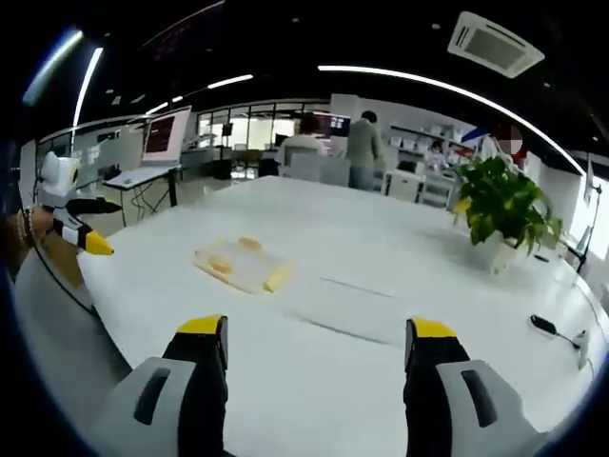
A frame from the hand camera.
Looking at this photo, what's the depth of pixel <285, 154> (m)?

From the viewpoint of this photo, pixel <285, 154> is 2.22 m away.

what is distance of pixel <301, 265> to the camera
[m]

The range from the camera to pixel <301, 265> is 0.40 m.

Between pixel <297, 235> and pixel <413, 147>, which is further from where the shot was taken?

Of pixel <413, 147> and pixel <297, 235>, the one with the larger depth is pixel <413, 147>.

